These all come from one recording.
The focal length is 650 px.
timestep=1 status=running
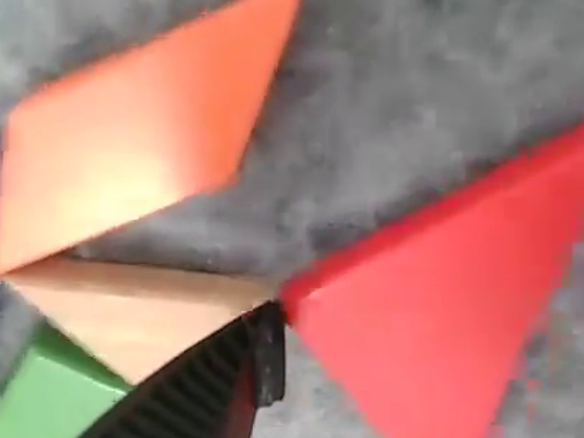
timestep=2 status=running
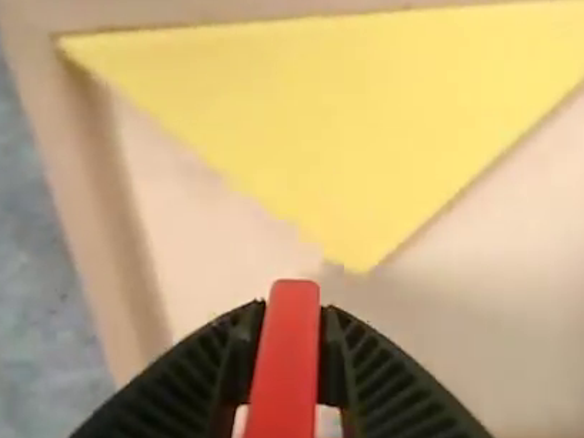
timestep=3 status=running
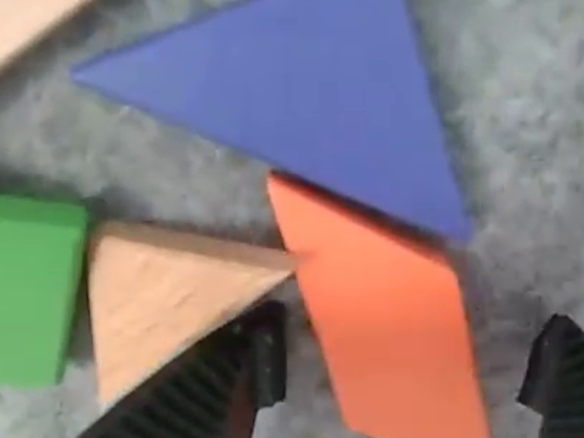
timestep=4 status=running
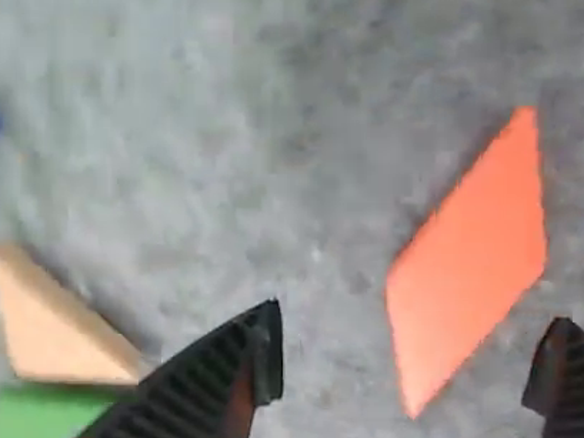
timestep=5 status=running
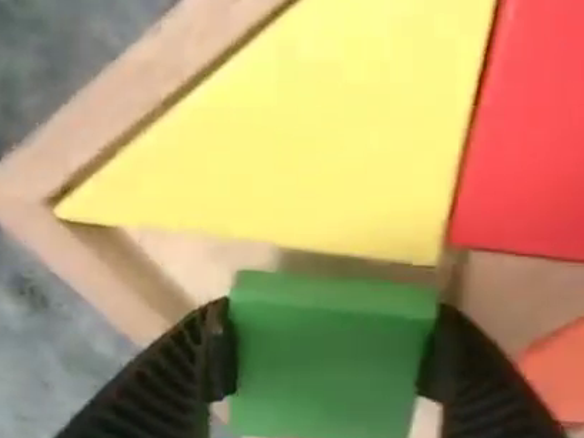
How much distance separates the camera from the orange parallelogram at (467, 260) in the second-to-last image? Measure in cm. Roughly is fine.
Around 15 centimeters.
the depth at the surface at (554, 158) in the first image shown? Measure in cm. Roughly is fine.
Around 10 centimeters.
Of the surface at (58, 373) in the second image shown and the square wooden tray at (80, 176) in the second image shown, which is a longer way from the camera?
The surface at (58, 373) in the second image shown.
